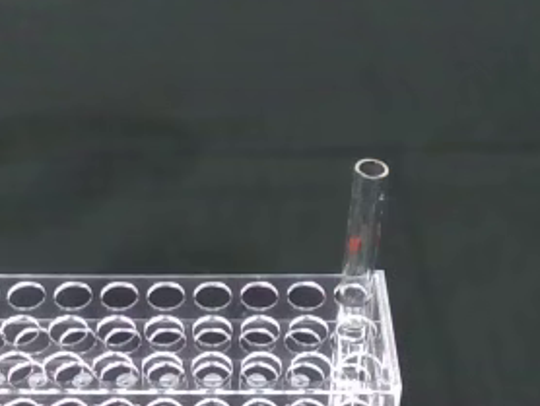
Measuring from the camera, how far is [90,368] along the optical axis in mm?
600

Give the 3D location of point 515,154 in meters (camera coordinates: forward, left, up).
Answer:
(0.815, -0.165, 0.033)

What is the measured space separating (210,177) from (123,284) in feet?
0.615

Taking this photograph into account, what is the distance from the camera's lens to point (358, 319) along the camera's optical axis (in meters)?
0.606

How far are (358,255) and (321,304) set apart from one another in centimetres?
4.0

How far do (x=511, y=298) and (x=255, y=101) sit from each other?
244 millimetres

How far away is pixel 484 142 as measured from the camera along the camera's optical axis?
823mm

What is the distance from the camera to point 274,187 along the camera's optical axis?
0.778 meters

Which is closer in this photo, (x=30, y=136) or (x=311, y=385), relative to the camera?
(x=311, y=385)

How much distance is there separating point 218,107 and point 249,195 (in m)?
0.099

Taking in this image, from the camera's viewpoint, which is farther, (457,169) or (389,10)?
(389,10)

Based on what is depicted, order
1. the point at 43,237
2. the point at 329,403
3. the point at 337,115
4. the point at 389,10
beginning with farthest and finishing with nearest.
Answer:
1. the point at 389,10
2. the point at 337,115
3. the point at 43,237
4. the point at 329,403

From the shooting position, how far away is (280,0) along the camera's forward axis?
0.955 metres

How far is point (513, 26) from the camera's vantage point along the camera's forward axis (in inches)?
36.94

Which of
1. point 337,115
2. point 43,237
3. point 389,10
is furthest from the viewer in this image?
point 389,10

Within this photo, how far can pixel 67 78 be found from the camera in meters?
0.864

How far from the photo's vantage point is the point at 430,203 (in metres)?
0.773

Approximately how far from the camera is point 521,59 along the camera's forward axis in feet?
2.963

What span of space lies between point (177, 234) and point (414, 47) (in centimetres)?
27.5

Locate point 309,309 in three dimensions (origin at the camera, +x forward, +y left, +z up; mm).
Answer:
(615, -21, -55)

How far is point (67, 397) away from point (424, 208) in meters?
0.285

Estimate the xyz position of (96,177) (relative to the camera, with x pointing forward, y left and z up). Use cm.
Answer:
(77.8, 11.5, 1.7)

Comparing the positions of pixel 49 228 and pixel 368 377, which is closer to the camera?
pixel 368 377
